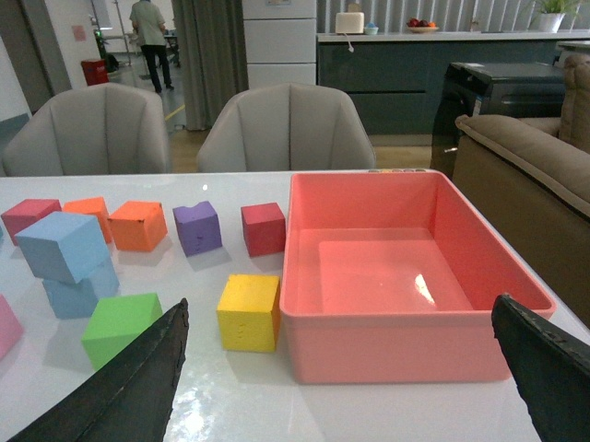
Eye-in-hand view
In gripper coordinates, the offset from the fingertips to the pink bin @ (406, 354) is 10 cm to the right, 21 cm down and 16 cm forward.
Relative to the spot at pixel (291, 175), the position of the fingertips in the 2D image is lower.
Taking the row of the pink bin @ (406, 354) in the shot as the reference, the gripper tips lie above it.
